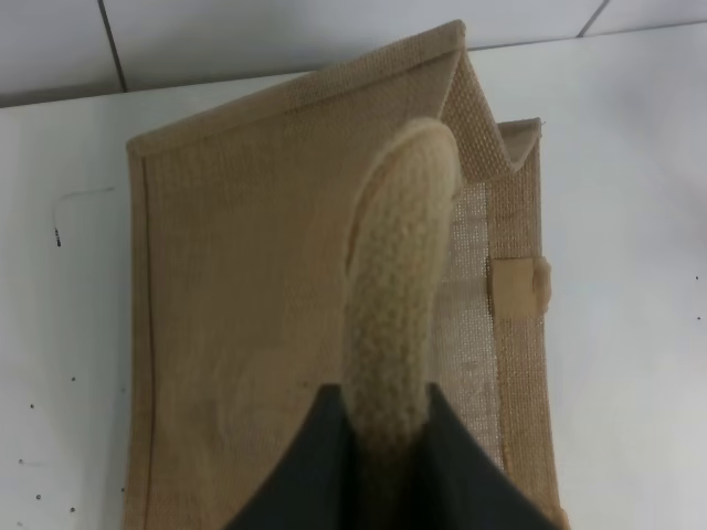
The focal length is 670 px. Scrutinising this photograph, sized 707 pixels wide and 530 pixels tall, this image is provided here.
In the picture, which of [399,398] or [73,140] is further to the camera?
[73,140]

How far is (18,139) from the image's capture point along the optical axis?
48.6 cm

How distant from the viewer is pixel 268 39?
50.0 cm

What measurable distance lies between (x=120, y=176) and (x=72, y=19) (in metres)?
0.109

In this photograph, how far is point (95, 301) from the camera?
472 mm

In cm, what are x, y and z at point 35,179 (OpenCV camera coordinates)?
(-23.1, -6.4, 48.2)

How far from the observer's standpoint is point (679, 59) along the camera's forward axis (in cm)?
57.3

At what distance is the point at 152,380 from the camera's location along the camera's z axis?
43.8 centimetres

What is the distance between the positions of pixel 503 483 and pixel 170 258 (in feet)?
1.231

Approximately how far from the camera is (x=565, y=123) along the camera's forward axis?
1.763 feet

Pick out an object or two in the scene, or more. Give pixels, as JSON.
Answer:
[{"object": "handle", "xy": [398, 298]}]

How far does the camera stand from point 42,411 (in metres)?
0.452

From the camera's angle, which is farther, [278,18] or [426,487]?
[278,18]

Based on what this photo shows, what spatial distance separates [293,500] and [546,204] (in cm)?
46.5

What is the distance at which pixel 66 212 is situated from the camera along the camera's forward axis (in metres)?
0.481

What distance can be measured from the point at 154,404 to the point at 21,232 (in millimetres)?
157

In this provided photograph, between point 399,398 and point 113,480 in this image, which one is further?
point 113,480

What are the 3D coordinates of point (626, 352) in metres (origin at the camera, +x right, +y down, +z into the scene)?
(0.198, 0.062, 0.501)
